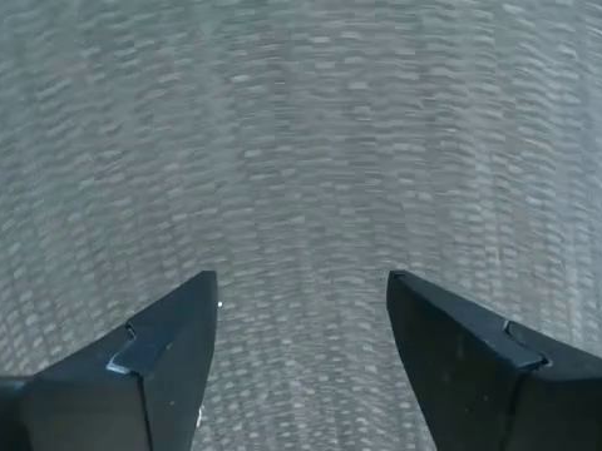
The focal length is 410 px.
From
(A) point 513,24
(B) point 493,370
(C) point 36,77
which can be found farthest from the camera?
(A) point 513,24

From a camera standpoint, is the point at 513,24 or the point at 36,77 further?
the point at 513,24

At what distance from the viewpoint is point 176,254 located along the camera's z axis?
0.173 metres

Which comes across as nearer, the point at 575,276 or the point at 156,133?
the point at 156,133

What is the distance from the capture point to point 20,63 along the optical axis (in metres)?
0.157

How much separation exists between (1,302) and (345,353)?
151mm

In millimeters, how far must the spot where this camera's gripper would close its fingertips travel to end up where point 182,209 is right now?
85

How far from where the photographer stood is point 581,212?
7.67 inches

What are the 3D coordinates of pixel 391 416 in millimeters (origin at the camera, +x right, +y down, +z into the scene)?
(42, 89, 193)

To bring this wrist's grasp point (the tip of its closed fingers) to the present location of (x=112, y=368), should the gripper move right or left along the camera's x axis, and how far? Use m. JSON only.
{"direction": "left", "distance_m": 0.030}

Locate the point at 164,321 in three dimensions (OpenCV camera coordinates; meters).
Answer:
(-0.025, 0.018, 0.073)

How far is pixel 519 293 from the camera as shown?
19.5 cm

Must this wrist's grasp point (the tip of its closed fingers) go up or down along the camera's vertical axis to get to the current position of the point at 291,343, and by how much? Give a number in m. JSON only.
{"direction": "down", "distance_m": 0.034}

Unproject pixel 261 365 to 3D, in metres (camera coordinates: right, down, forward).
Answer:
(-0.018, 0.063, 0.182)

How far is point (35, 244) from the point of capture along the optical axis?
165 millimetres

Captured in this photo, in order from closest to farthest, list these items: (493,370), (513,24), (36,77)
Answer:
(493,370)
(36,77)
(513,24)

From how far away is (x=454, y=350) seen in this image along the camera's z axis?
0.258ft

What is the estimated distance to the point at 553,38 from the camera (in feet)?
0.607

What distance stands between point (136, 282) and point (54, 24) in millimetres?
111

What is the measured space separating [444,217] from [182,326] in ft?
0.473

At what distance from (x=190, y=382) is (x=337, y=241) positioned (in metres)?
0.112

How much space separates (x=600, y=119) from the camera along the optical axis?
0.192 meters

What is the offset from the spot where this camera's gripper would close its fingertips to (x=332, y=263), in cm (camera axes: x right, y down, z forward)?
(1.1, -0.2, 7.2)

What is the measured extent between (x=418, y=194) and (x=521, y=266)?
0.060 meters

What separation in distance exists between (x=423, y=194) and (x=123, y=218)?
0.130 meters

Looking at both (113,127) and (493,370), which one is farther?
(113,127)

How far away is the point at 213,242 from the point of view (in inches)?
6.86
